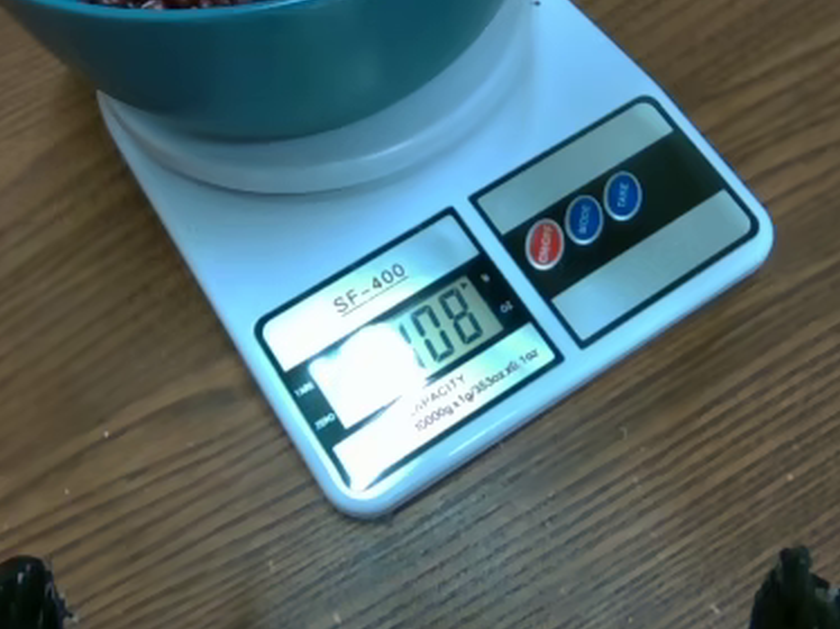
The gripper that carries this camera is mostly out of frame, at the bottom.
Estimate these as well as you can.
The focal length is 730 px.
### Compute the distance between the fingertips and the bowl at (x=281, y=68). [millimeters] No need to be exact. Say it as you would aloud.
One hundred seventeen millimetres

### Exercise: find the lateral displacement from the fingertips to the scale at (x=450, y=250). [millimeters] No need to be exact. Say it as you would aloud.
Right: ten millimetres

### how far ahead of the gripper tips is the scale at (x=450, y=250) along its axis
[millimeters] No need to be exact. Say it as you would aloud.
One hundred thirty-one millimetres

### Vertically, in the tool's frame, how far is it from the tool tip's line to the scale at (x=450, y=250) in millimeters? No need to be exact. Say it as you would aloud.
Up: four millimetres

